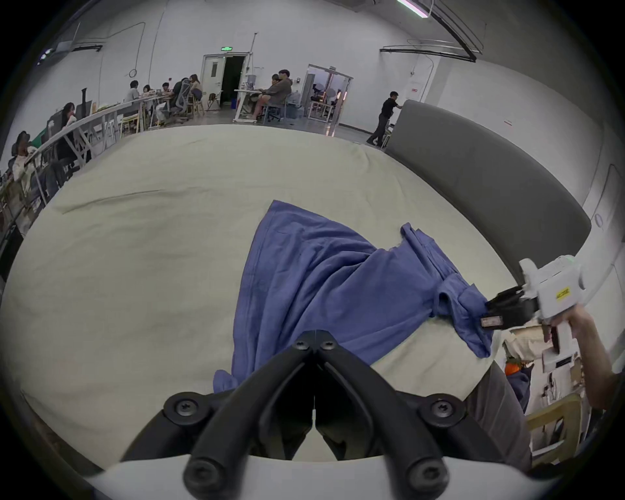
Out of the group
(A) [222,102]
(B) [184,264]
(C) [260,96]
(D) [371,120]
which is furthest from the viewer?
(D) [371,120]

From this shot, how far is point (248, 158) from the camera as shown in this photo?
0.55 meters

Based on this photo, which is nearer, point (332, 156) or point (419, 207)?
point (419, 207)

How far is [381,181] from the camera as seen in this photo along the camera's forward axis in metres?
0.69

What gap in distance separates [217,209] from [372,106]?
830.8cm

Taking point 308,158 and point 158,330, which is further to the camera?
point 308,158

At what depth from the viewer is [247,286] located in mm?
240

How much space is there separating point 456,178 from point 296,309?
43.66 inches

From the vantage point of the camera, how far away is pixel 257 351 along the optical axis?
184 millimetres

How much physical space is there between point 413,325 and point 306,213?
296mm

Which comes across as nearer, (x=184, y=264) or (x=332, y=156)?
(x=184, y=264)

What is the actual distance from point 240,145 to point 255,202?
0.45 metres

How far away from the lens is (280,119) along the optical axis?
4.02 m

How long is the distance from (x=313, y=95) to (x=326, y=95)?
516mm

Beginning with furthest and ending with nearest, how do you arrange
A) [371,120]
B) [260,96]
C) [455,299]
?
[371,120]
[260,96]
[455,299]

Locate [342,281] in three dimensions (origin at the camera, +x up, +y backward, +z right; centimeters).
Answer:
(-4.7, -27.8, 4.6)

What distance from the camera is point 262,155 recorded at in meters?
0.59

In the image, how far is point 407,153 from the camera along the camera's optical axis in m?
1.11

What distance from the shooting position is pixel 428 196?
2.532 ft

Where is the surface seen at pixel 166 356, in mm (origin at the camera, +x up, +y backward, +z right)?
(-122, -146, -168)

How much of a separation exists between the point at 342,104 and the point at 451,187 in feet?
23.19

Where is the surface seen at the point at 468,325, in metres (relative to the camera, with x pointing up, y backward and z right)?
(-0.149, -0.261, 0.307)

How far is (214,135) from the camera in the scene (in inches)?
28.09
